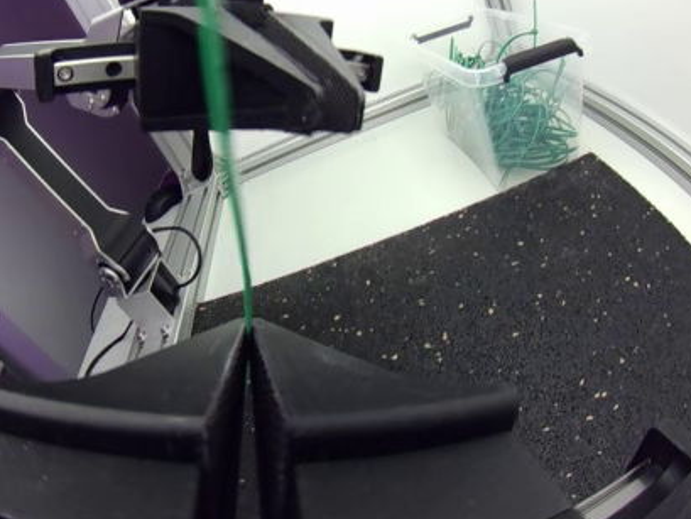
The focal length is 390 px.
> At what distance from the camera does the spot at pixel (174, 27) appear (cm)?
Somewhere near 10.8 cm.
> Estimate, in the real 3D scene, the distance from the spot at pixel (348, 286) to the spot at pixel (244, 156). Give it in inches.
About 18.5 in apart.
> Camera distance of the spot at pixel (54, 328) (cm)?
122.3 cm or so.
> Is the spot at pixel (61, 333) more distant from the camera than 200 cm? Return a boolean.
False
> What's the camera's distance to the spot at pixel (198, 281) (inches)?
The depth is 20.9 in.
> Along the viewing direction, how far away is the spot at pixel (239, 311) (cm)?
Depth: 46.4 cm.
